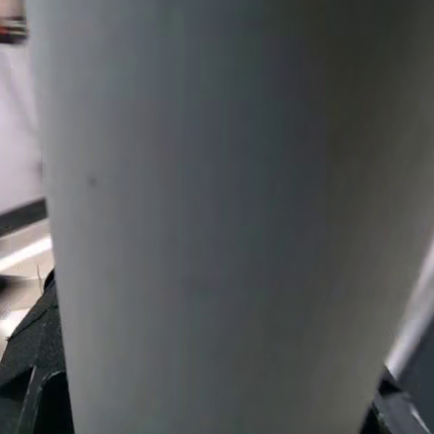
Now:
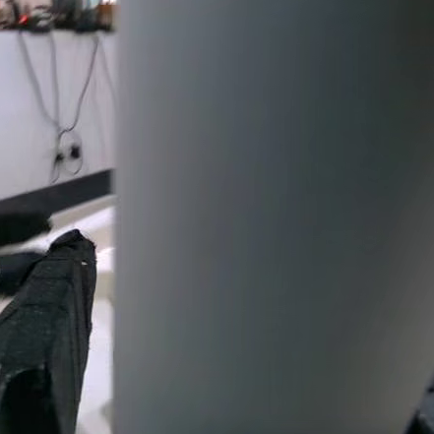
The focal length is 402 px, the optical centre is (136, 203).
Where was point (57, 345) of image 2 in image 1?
on the gripper
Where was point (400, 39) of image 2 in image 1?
out of view
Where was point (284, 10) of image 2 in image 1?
out of view
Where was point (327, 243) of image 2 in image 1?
out of view
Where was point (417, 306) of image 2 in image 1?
out of view
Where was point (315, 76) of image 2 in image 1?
out of view
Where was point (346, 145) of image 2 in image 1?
out of view
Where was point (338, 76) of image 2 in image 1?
out of view
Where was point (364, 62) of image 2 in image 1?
out of view
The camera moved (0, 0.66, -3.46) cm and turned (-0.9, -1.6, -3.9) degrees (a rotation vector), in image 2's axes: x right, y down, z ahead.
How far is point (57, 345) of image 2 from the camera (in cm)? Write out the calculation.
In image 1: it moves with the camera, so can't triangulate
Estimated depth: about 6.5 cm
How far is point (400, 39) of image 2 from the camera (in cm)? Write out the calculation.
In image 1: out of view, so can't triangulate
Estimated depth: about 4.2 cm
